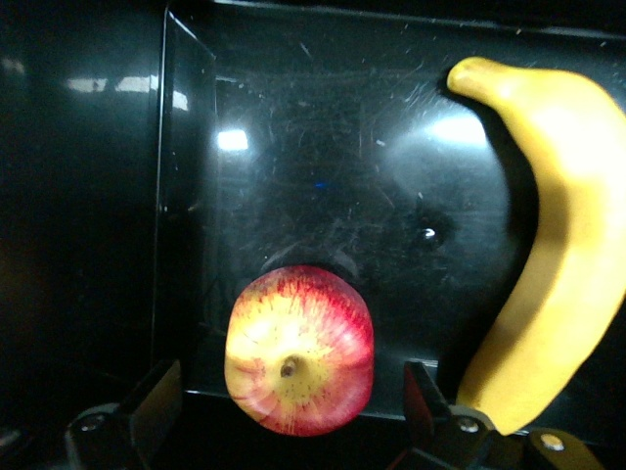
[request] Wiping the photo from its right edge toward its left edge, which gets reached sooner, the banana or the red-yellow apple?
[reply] the banana
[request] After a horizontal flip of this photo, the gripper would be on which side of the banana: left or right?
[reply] right
